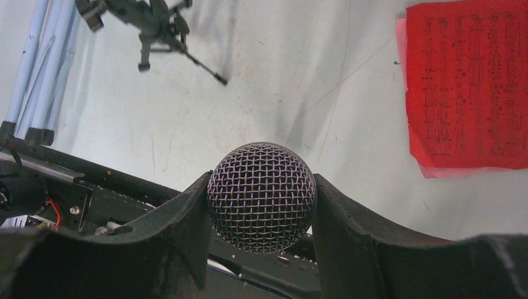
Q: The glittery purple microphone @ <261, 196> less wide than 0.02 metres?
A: Nope.
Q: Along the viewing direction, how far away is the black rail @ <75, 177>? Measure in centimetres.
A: 45 centimetres.
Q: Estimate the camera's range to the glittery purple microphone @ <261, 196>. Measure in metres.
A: 0.11 metres.
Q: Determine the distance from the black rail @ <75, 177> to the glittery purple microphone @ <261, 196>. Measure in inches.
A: 18 inches.
